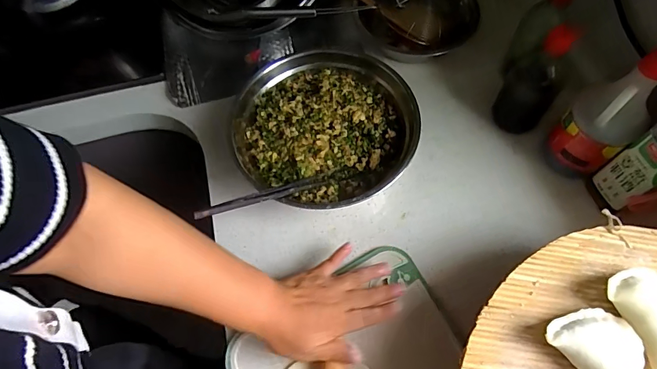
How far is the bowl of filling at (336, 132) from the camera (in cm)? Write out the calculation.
Edges: (232, 129), (421, 129)
Actual size ≈ 27.9 cm
Apparent size = 421 − 232 = 189 px
Focal length ≈ 390 px
Distance from the camera = focal length × actual size ÷ apparent size = 390 × 27.9 ÷ 189 = 57.6 cm
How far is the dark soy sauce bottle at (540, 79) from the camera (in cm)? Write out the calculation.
Edges: (568, 25), (501, 130)
Actual size ≈ 18.2 cm
Apparent size = √((568 − 501)² + (130 − 25)²) = 125 px
Distance from the camera = focal length × actual size ÷ apparent size = 390 × 18.2 ÷ 125 = 56.8 cm
